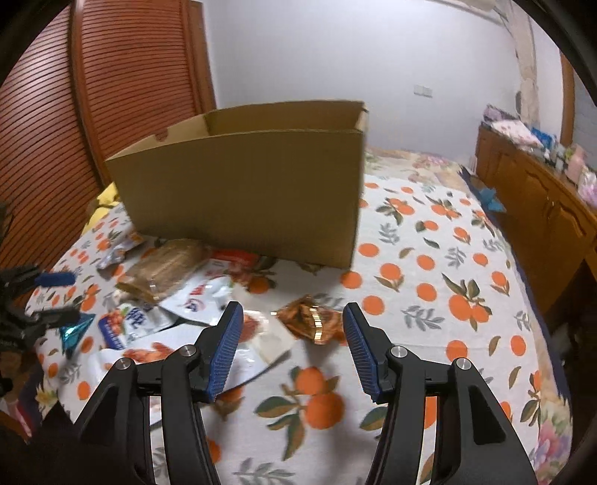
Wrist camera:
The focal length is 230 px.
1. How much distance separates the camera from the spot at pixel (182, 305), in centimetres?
17.1 cm.
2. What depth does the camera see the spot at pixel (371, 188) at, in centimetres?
32.4 cm.
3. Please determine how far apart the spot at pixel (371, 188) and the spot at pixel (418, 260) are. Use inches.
6.1 in.
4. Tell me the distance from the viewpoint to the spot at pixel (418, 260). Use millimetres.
206 mm.
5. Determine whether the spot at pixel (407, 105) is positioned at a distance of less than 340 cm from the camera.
Yes.
